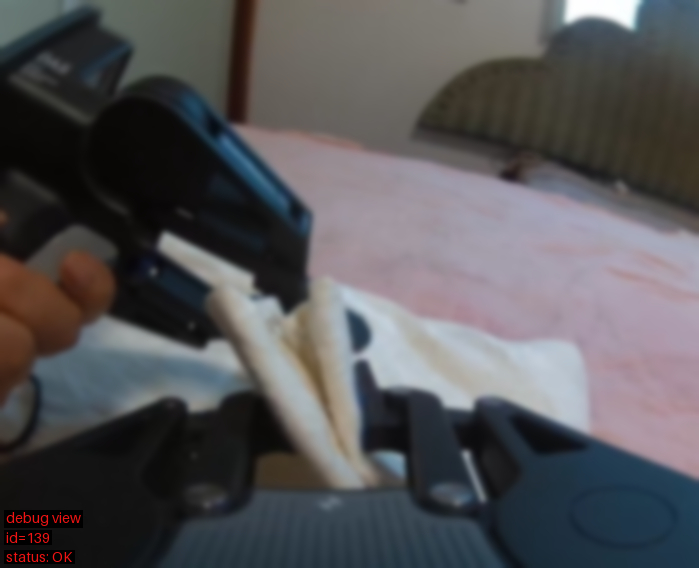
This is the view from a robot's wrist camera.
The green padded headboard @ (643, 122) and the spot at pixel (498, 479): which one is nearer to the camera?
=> the spot at pixel (498, 479)
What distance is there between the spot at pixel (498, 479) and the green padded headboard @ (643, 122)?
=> 157.9cm
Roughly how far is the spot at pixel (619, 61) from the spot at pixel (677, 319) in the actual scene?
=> 122.3cm
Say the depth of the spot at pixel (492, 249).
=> 44.9cm
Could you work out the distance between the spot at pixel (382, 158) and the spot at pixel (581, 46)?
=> 103.0cm
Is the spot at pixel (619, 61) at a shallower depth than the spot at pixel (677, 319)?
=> no
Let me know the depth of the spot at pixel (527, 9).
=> 117.4cm
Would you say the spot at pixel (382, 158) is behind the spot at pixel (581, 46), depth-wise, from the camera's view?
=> no
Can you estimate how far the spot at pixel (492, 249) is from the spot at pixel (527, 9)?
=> 128.4cm
